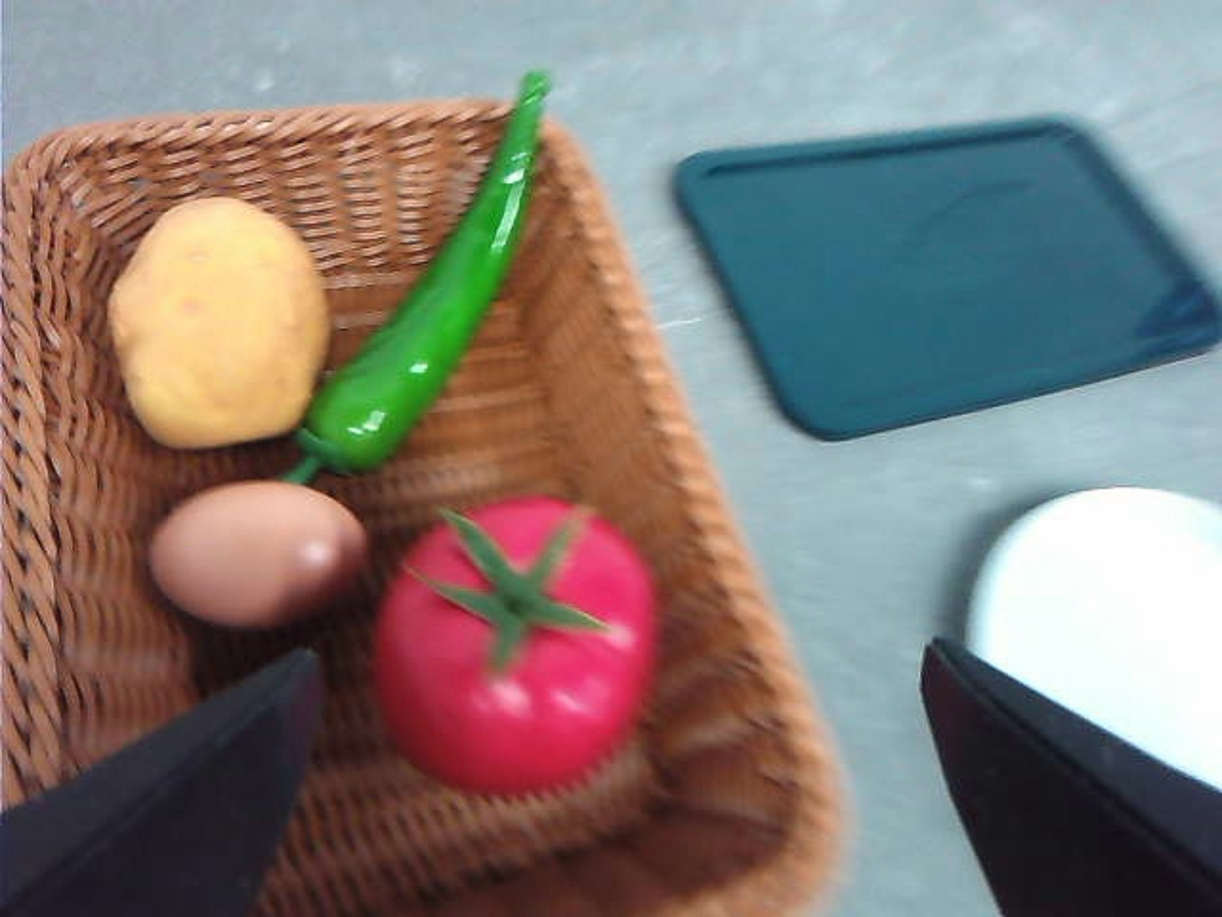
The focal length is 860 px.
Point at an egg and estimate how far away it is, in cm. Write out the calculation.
Position in the image: (254, 551)
Endpoints: (258, 482), (258, 627)
Apparent size = 627 - 482 = 145 px
Real size ≈ 4.2 cm
Depth = focal length * real size / apparent size = 860 * 4.2 / 145 = 24.9 cm
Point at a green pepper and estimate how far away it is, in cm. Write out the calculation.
Position in the image: (430, 316)
Endpoints: (329, 469), (539, 147)
Apparent size = sqrt((539 - 329)^2 + (469 - 147)^2) = 384 px
Real size ≈ 14.3 cm
Depth = focal length * real size / apparent size = 860 * 14.3 / 384 = 32.0 cm
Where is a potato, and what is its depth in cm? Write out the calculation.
Position in the image: (216, 321)
Endpoints: (197, 201), (243, 441)
Apparent size = sqrt((243 - 197)^2 + (441 - 201)^2) = 244 px
Real size ≈ 8.2 cm
Depth = focal length * real size / apparent size = 860 * 8.2 / 244 = 28.9 cm
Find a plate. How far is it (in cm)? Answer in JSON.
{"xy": [1117, 612], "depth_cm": 34.9}
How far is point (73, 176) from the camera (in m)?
0.290
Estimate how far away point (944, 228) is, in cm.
44.4
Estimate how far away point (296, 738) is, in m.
0.115
